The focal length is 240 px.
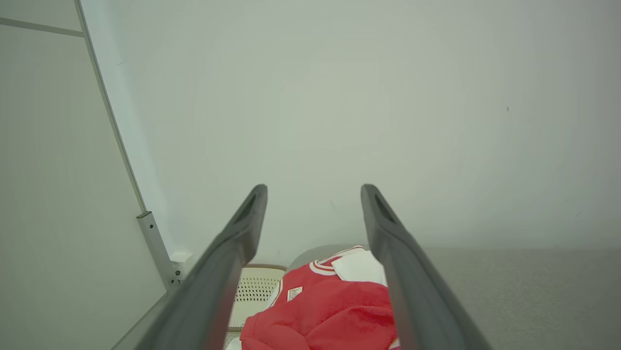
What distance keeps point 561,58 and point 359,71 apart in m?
0.376

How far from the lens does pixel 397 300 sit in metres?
0.066

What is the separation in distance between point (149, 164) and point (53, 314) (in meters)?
0.425

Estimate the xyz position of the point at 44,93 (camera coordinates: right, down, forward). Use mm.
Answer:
(-613, -172, 521)

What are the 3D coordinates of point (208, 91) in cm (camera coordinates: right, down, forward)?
(-25.6, -19.6, 61.2)

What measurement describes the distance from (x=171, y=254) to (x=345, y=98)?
755mm

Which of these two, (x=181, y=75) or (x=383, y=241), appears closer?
(x=383, y=241)

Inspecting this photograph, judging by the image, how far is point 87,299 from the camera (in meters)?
0.579

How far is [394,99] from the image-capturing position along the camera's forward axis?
0.511 m

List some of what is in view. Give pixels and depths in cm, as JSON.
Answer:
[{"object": "garment", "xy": [330, 311], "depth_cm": 26.5}, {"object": "basket", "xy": [254, 289], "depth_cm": 67.0}]

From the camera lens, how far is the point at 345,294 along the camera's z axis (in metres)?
0.279

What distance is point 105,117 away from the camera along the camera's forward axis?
25.76 inches

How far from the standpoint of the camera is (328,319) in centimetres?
24.6

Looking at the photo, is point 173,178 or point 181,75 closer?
point 181,75

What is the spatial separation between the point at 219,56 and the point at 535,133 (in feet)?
2.352

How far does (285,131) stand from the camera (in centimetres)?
59.0

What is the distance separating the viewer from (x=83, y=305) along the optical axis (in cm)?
56.9

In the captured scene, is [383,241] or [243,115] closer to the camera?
[383,241]
